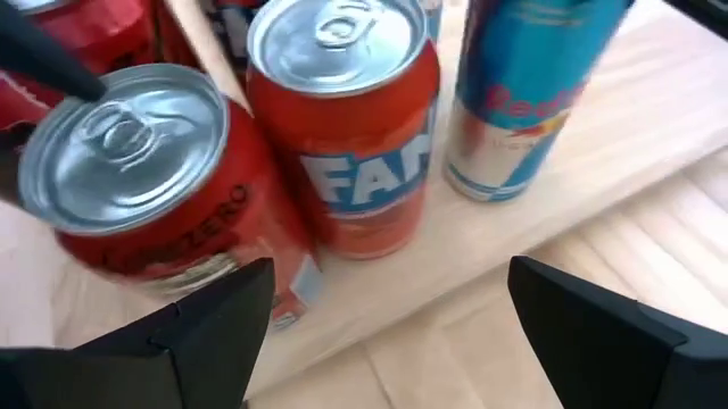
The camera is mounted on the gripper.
- Suppose the picture is drawn on a screen starting at its top row. Which shows up first, the red can at 150,177 or the orange can at 345,72?
- the orange can
- When the red can at 150,177 is pulled away from the silver-blue can at 535,41, which side of the red can at 150,177 goes last, left or right?
- right
- If you read the image row by row starting at the bottom edge, which of the red can at 150,177 or the orange can at 345,72 comes up first?
- the red can
- Suppose the silver-blue can at 535,41 is centered in the frame; which way should the camera turn to center the orange can at 345,72 instead, left or right?
- left
- If you tore the picture into two strips with a vertical tear separating the red can at 150,177 from the orange can at 345,72, which strip would the red can at 150,177 be on, the left or right strip?
- left
